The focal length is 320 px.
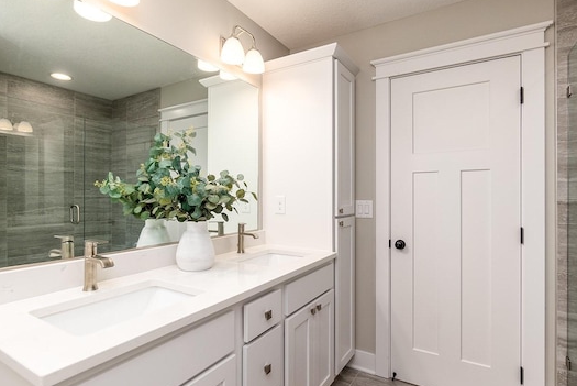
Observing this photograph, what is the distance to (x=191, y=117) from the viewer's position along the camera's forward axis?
172 centimetres

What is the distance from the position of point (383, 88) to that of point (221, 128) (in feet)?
3.76

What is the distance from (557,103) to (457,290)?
1.19 meters

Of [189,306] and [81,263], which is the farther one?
[81,263]

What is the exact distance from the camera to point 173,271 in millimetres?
1461

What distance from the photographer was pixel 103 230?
4.30 feet

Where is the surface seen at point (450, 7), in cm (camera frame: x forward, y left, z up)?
(206, -102, 118)

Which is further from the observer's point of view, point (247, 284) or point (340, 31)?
point (340, 31)

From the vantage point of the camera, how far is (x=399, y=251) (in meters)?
2.19

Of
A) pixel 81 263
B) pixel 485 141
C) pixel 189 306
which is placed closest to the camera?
pixel 189 306

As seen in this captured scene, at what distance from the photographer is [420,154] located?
2.12 meters

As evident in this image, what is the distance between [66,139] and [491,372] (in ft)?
8.21

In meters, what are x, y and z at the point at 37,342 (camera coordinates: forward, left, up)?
(0.75, 0.60, -0.36)

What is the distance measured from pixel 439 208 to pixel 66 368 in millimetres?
2033

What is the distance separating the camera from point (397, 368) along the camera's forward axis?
7.12 feet

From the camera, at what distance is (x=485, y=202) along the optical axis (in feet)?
6.40

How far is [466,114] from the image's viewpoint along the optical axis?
200 cm

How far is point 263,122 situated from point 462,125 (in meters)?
1.28

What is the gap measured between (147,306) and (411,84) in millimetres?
2020

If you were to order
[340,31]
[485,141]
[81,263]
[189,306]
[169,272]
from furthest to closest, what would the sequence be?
[340,31] → [485,141] → [169,272] → [81,263] → [189,306]

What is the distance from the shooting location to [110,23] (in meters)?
1.33

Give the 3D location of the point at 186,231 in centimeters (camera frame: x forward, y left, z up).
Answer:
(149, 48, -18)

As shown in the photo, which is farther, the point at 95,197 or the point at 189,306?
the point at 95,197
